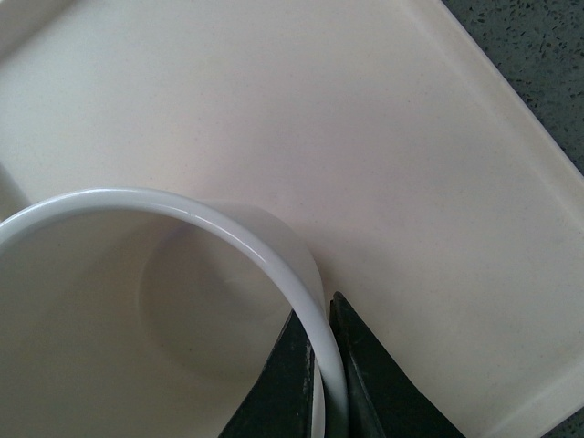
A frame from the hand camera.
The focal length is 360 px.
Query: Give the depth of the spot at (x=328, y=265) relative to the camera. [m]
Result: 0.170 meters
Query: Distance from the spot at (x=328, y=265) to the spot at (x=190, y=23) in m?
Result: 0.134 meters
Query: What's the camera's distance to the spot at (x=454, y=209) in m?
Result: 0.169 meters
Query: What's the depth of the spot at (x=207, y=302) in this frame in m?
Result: 0.167 meters
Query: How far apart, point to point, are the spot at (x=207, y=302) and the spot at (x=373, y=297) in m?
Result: 0.077 meters
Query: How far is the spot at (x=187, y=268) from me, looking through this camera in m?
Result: 0.167 meters
